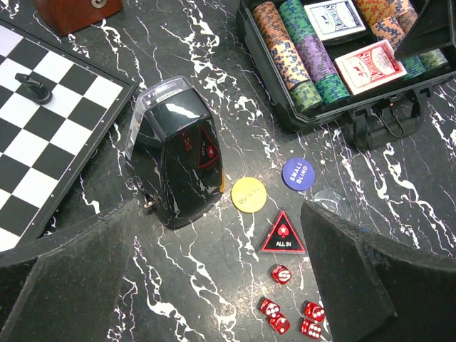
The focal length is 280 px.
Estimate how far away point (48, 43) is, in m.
0.363
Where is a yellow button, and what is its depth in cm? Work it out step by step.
Position in the image: (249, 190)
Opposite edges: (231, 194), (266, 194)
Apparent size = 266 - 231 = 35 px
True size ≈ 4.7 cm
Depth = focal length × true size / apparent size = 280 × 4.7 / 35 = 37.6 cm
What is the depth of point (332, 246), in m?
0.123
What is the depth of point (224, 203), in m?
0.370
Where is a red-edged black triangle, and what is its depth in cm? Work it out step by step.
Position in the image: (282, 239)
Opposite edges: (282, 209), (282, 252)
Apparent size = 252 - 209 = 43 px
True size ≈ 5.5 cm
Depth = focal length × true size / apparent size = 280 × 5.5 / 43 = 35.8 cm
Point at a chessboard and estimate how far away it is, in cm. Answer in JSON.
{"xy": [50, 139], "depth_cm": 33.3}
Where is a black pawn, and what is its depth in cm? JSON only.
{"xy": [40, 94], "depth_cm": 32.9}
